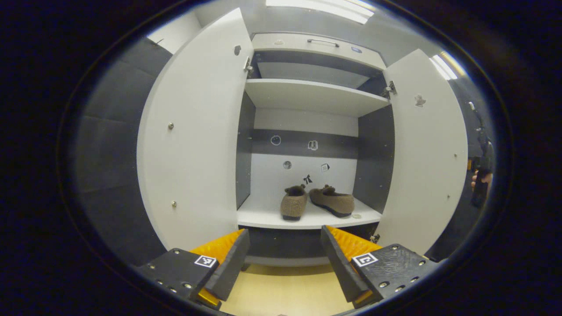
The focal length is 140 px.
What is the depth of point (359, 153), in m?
0.62
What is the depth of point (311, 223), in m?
0.39
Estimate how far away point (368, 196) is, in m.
0.51
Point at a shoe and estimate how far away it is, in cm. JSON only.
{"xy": [293, 203], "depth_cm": 39.8}
